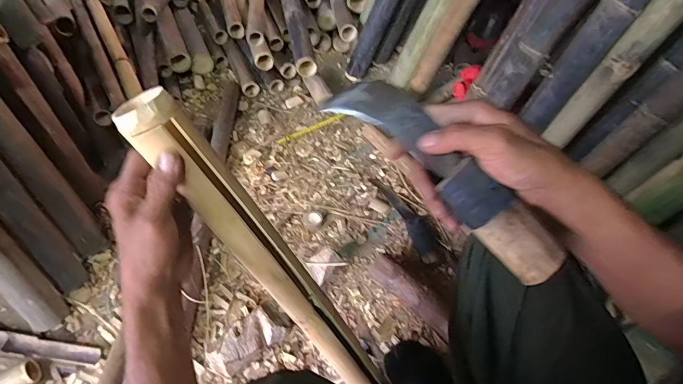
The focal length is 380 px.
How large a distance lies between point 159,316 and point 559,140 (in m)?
0.85

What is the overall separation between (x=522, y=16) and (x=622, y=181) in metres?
0.41

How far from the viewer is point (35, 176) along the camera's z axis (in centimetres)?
82.8

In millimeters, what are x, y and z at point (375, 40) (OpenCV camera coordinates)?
(104, -470, 1173)

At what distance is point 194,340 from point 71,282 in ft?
1.12

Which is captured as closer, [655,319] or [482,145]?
[482,145]

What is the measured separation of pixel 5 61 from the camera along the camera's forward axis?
2.698 feet

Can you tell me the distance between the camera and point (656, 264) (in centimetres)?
32.7

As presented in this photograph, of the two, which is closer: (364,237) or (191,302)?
(191,302)

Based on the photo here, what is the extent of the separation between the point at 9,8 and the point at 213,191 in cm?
89.1

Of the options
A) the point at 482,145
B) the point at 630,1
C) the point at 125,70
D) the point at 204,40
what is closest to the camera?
the point at 482,145

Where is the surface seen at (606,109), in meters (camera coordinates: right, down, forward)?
(0.584, -0.183, 0.831)

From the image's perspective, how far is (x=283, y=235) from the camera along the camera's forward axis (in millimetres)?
937

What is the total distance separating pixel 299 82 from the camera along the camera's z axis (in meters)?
1.28

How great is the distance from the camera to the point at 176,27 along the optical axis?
4.490ft

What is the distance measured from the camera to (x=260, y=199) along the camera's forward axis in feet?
3.29

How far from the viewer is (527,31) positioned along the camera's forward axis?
79.9cm

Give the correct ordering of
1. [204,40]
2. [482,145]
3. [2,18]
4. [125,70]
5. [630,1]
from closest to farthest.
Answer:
1. [482,145]
2. [630,1]
3. [2,18]
4. [125,70]
5. [204,40]

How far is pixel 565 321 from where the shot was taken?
1.390 ft

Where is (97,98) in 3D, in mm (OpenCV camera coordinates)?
(-726, -279, 1121)

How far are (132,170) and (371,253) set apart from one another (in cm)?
62.5

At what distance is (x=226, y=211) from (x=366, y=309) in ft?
1.67

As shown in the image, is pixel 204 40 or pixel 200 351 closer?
pixel 200 351
